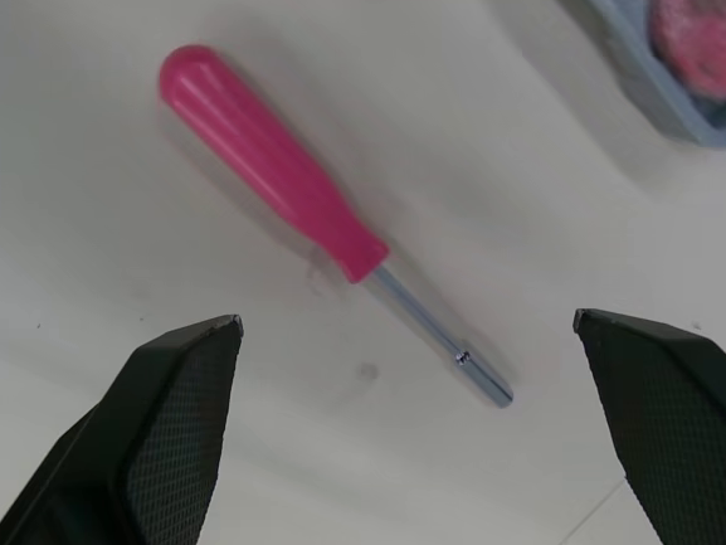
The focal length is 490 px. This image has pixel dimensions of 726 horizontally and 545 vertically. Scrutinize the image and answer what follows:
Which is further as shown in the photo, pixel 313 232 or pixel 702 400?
pixel 313 232

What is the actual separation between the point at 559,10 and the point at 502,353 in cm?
11.9

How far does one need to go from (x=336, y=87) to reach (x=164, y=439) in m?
0.12

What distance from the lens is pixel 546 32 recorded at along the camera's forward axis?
151 millimetres

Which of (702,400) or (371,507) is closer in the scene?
(702,400)

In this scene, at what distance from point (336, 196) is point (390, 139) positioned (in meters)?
0.03

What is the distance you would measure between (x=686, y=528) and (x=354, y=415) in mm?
134

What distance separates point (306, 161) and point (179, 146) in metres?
0.04

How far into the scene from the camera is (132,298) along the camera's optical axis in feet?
0.52

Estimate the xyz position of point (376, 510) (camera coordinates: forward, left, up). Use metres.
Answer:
(0.210, -0.006, -0.102)

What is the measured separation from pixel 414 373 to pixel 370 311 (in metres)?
0.03

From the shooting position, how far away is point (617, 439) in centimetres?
8.9

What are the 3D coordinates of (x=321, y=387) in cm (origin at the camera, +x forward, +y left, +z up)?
(18.4, 1.6, -4.3)

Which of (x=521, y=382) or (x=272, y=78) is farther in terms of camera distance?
(x=521, y=382)

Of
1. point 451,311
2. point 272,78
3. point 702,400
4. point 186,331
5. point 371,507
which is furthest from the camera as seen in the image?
point 371,507

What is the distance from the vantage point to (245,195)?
0.515 feet

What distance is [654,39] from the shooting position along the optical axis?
142mm

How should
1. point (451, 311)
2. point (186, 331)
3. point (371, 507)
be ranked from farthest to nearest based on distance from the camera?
point (371, 507), point (451, 311), point (186, 331)

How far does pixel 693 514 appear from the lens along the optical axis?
0.07m

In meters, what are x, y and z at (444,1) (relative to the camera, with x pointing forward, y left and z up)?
(0.146, -0.024, 0.079)

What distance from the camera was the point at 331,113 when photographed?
154 mm

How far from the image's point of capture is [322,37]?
147 millimetres

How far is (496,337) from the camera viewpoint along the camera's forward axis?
0.19m
